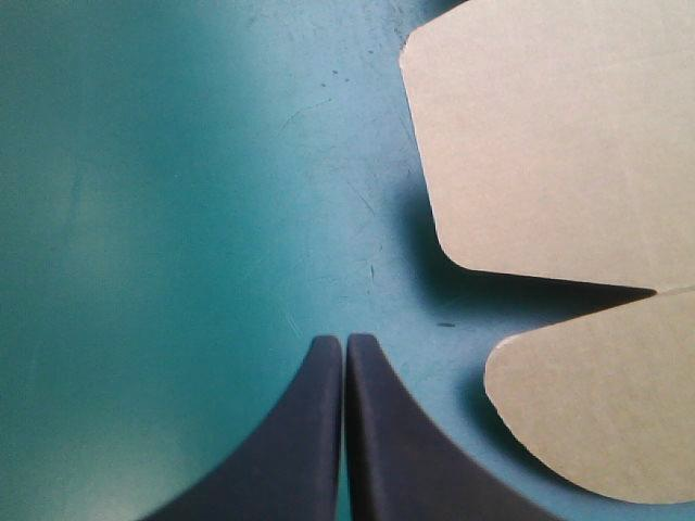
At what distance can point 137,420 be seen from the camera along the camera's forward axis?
0.29 metres

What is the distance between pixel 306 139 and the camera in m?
0.35

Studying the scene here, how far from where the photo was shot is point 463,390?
28.9 cm

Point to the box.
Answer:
[543, 141]

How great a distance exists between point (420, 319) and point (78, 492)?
0.20 metres

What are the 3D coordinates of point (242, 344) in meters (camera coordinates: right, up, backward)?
(-0.056, -0.062, -0.302)

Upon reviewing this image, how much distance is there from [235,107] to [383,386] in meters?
0.31

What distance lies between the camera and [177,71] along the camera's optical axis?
37.9 centimetres

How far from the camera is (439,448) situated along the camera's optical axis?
0.07 metres

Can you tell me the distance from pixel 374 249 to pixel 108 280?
6.25 inches

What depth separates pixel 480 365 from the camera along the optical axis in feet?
0.96

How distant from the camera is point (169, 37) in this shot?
391 millimetres

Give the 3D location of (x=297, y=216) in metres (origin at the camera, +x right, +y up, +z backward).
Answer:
(-0.029, 0.011, -0.333)

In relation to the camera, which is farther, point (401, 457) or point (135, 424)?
point (135, 424)

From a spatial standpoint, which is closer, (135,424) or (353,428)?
(353,428)

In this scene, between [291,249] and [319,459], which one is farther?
[291,249]

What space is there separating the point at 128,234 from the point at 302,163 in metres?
0.12

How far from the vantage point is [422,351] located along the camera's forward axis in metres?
0.30
